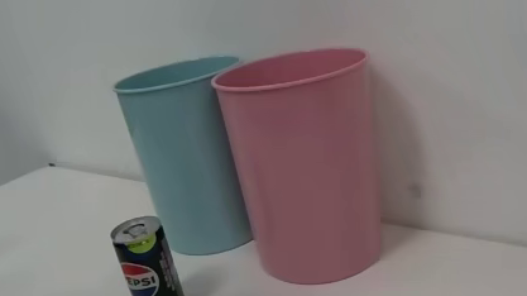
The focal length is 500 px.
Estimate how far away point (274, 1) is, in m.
0.594
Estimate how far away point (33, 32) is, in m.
0.947
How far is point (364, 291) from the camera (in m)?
0.514
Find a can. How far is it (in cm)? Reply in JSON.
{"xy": [145, 258], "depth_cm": 49.3}
